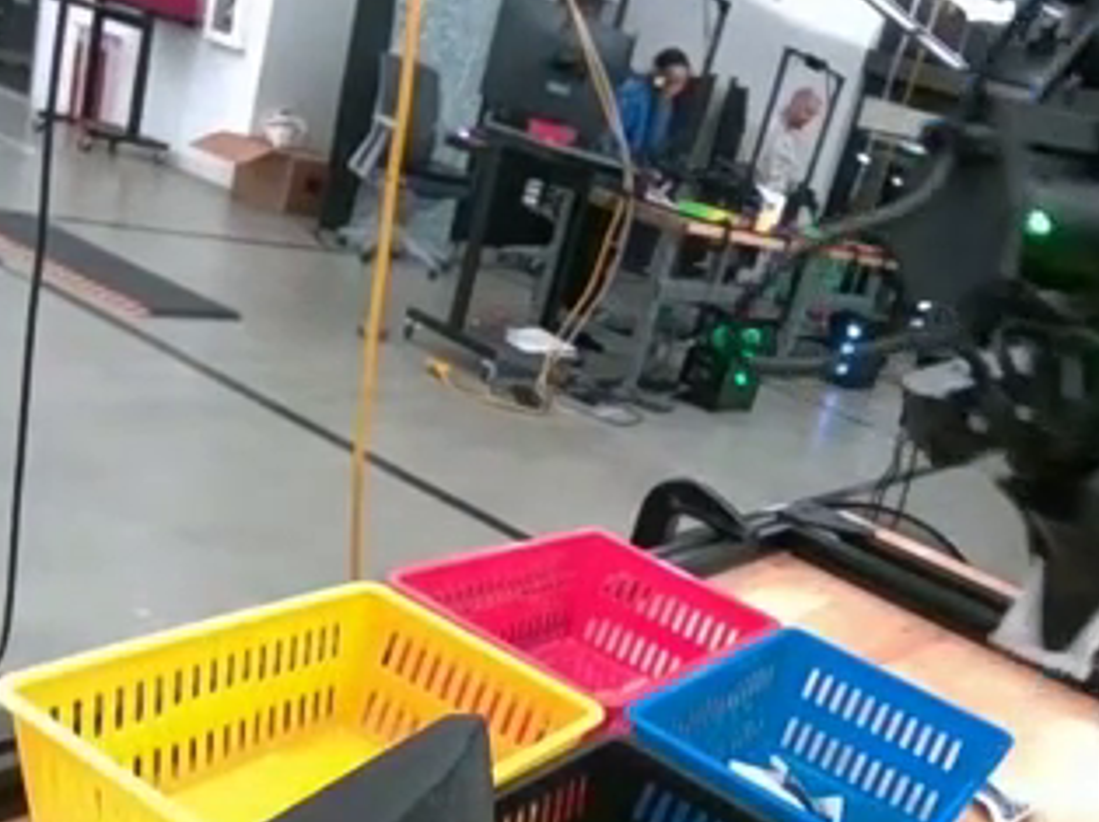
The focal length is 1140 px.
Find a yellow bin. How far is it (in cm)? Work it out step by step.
Location: (194, 729)
Edge pixels: (28, 799), (516, 660)
Apparent span = sqrt((516 - 28)^2 + (799 - 660)^2) = 507 px
True span ≈ 15.4 cm
Distance from the camera = focal length * true span / apparent span = 1140 * 15.4 / 507 = 34.6 cm
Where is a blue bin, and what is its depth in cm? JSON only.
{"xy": [799, 701], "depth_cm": 51.5}
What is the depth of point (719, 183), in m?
4.066
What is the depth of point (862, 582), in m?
0.794
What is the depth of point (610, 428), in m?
3.865
